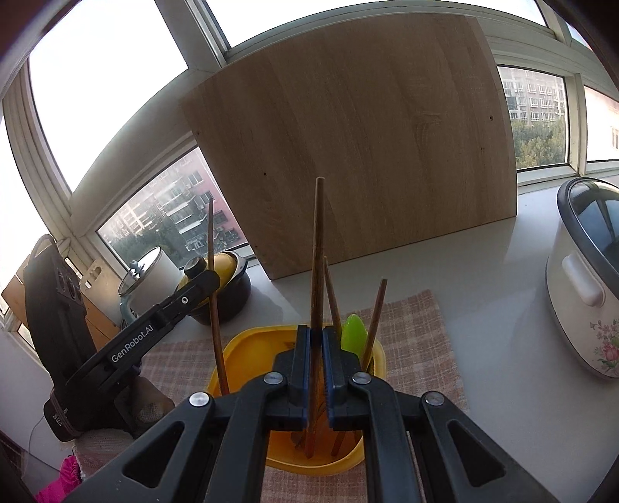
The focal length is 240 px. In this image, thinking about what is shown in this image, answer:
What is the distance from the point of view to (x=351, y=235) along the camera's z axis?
422 mm

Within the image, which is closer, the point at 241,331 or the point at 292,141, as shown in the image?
the point at 292,141

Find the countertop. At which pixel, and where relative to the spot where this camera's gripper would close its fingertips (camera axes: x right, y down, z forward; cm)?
[483, 271], offset (27.4, -3.3, 18.1)

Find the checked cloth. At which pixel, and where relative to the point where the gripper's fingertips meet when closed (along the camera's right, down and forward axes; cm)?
[409, 321], offset (13.5, 3.6, 17.6)

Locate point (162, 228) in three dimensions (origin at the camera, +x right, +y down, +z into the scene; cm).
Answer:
(-43.5, -11.7, 58.4)

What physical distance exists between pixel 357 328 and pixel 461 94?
1.290 ft

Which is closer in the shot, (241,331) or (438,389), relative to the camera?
(438,389)

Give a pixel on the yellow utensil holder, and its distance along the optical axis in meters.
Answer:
[240, 348], 0.211 meters

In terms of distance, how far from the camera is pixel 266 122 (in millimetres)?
315

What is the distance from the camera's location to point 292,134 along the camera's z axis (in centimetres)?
32.6

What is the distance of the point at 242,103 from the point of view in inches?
11.65

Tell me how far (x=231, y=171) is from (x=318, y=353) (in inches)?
13.92

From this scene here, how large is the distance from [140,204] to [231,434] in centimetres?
70.4

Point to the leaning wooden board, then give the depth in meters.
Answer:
(348, 163), 0.346 meters

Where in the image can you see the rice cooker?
(583,279)

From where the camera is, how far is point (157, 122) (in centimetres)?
32.9

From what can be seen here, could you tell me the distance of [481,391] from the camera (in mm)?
196

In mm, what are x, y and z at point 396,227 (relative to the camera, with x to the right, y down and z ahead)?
(151, -74, 403)

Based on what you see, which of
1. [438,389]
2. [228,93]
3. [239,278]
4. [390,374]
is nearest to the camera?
[438,389]

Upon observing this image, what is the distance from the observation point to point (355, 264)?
0.44 meters

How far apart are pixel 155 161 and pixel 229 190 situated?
20.9 cm

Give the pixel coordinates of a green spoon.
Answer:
(354, 329)

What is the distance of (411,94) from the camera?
0.875ft
